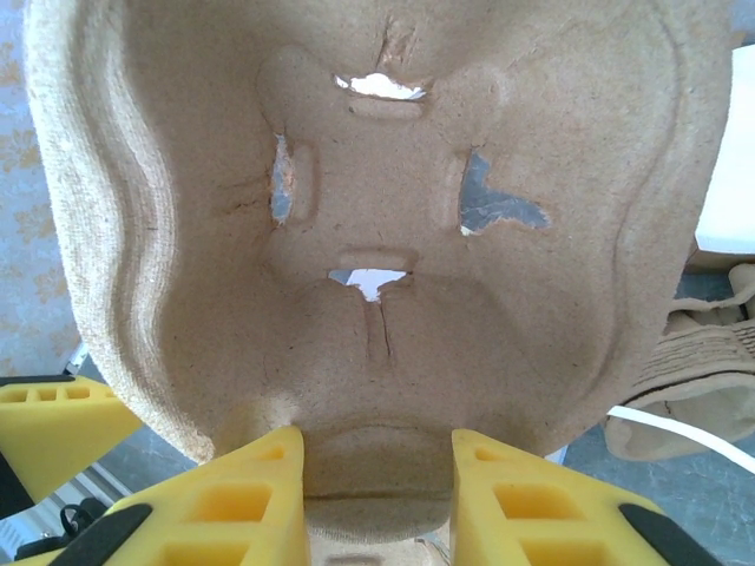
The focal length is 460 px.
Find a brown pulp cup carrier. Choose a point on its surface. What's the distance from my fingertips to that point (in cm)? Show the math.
Where the fingertips would meet: pixel (384, 452), depth ≈ 9.3 cm
Brown pulp cup carrier: pixel (378, 236), depth ≈ 11.7 cm
Forward = object depth − fingertip depth = 11.7 − 9.3 = 2.4 cm
Right of the fingertips ≈ -0.1 cm
Down from the fingertips ≈ -4.6 cm
Total distance = √(forward² + right² + down²) = √(2.4² + (-0.1)² + (-4.6)²) = 5.2 cm
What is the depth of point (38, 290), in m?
0.631
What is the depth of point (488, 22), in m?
0.081
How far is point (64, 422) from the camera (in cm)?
20.4
